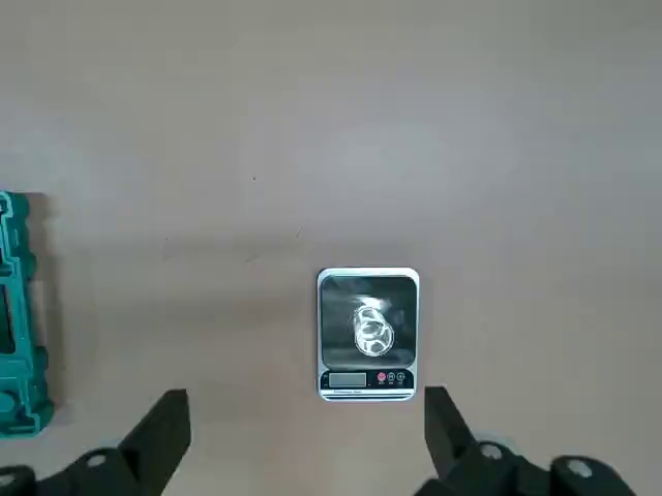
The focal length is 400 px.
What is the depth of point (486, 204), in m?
0.580
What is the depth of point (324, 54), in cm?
54.6
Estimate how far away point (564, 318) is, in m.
0.606
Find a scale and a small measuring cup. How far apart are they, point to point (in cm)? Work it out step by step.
Scale: at (368, 381), depth ≈ 59.1 cm
Small measuring cup: at (370, 328), depth ≈ 56.9 cm
Difference across the image ≈ 8.4 cm
Depth difference = 59.1 - 56.9 = 2.2 cm
Straight-line distance = sqrt(difference across the image^2 + depth difference^2) = sqrt(8.4^2 + 2.2^2) = 8.7 cm
